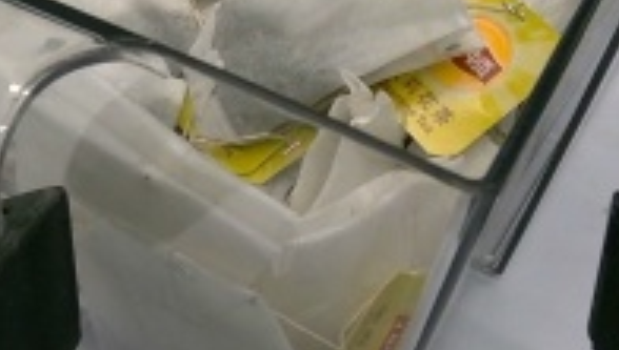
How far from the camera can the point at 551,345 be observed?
6.64 inches

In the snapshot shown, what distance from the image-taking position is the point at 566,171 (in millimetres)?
214

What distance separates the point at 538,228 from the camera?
0.641ft

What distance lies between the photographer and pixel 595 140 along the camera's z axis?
0.225 m

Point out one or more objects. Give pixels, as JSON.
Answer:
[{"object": "tea bags", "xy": [336, 1]}]

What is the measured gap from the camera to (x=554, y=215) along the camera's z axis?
0.200 meters
